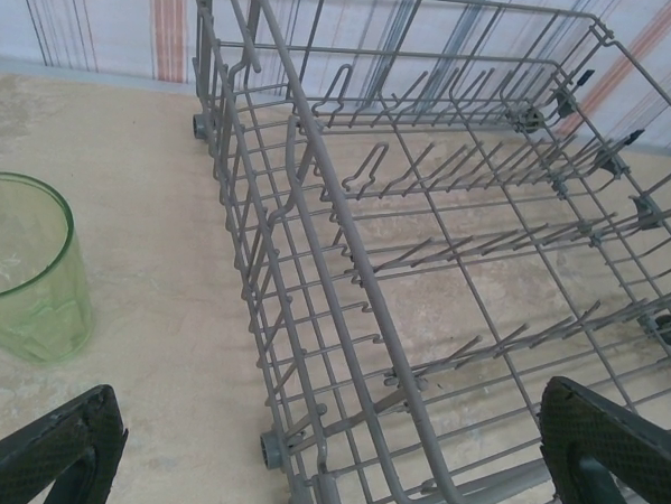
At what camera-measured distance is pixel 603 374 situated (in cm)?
46.5

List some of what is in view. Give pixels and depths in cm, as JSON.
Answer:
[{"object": "pale yellow-green cup", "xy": [21, 268], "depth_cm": 31.6}]

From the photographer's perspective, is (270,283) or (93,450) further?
(270,283)

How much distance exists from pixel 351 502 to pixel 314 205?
28.0cm

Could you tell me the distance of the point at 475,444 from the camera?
15.23 inches

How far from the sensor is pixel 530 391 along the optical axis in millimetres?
431

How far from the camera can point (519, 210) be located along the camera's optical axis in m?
0.564

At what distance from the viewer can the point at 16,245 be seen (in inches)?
11.41

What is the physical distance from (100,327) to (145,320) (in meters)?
0.035

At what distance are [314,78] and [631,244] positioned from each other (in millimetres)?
481

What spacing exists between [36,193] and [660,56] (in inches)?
30.61

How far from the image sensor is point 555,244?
0.554m

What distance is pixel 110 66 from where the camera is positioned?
516 mm

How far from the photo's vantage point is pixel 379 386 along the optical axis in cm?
38.6

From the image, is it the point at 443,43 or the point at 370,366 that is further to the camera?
the point at 443,43

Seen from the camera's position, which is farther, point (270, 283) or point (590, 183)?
point (590, 183)

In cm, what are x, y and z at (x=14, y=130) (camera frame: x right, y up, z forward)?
(-32.4, 12.2, 42.5)

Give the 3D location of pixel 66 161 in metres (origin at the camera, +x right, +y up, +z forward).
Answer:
(-0.267, 0.090, 0.422)
